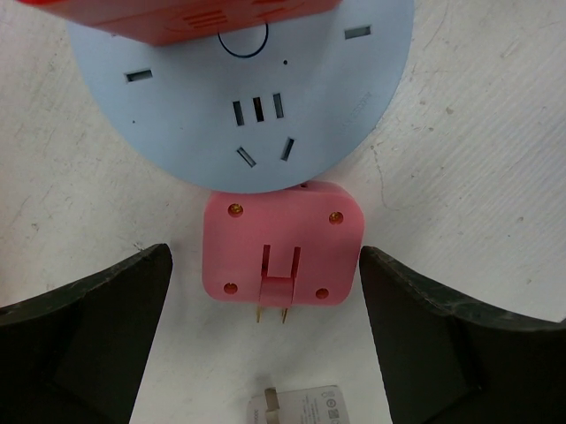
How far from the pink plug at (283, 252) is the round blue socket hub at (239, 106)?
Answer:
6.2 cm
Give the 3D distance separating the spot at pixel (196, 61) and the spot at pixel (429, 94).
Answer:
9.1 cm
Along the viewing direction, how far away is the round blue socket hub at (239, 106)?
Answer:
10.7 cm
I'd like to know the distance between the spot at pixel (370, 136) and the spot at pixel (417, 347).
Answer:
8.6 cm
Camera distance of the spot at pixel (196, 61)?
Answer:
10.2 cm
